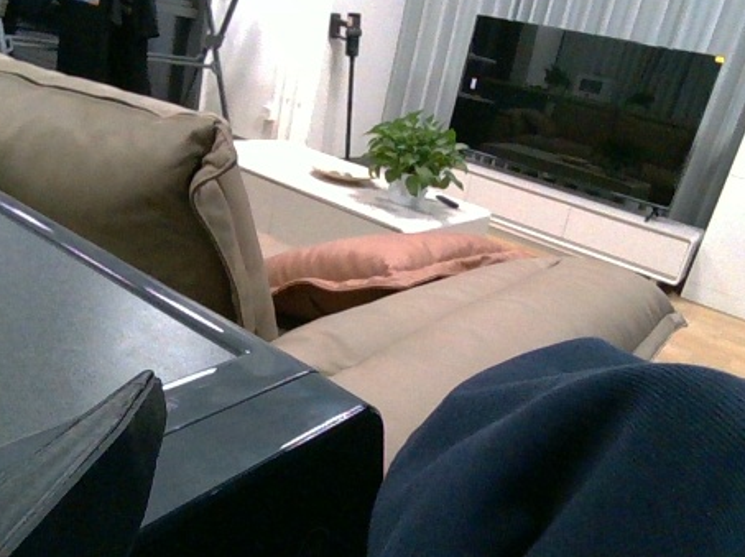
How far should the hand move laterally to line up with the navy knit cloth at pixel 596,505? 0.9 in right.
